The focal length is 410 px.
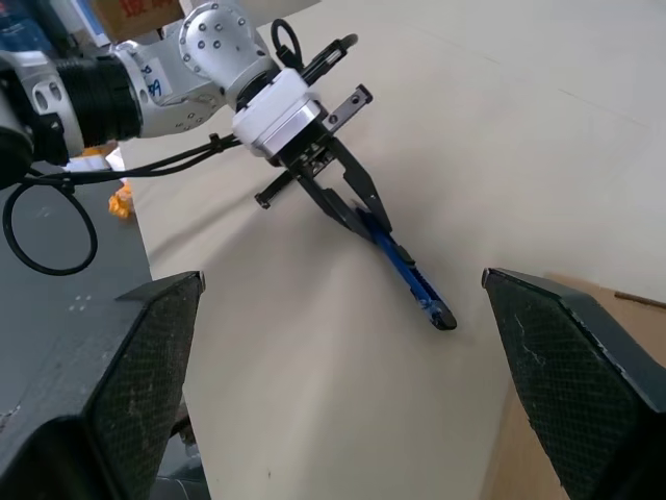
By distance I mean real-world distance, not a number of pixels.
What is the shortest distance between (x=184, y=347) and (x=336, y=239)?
22.2 cm

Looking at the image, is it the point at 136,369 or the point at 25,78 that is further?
the point at 25,78

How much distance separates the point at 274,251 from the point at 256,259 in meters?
0.015

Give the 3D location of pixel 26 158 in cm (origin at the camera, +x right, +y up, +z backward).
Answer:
(-17.4, 5.2, -23.9)

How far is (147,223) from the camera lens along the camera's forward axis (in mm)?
381

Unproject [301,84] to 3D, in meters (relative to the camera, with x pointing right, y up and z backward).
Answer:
(-0.015, 0.096, -0.244)

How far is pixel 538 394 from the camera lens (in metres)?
0.078

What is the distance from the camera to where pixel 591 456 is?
0.064m

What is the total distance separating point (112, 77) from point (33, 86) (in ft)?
0.141

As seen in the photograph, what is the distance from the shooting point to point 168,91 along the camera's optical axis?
0.885 ft

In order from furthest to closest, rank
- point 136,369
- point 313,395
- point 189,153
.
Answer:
point 189,153 > point 313,395 > point 136,369

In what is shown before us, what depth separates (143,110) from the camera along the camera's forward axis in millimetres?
270

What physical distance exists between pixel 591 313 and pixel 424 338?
170mm

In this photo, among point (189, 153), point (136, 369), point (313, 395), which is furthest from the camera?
point (189, 153)

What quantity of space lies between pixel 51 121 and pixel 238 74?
0.114 m

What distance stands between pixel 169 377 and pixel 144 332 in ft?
0.050

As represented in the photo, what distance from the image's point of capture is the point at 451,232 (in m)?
0.284

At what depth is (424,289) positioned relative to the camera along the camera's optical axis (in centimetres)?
24.4

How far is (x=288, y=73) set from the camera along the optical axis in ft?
0.802

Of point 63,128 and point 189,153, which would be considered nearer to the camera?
point 63,128

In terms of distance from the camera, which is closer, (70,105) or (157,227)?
(70,105)

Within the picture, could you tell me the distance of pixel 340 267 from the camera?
28.8 cm

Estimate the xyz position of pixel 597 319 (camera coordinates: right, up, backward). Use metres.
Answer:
(0.046, -0.012, -0.069)
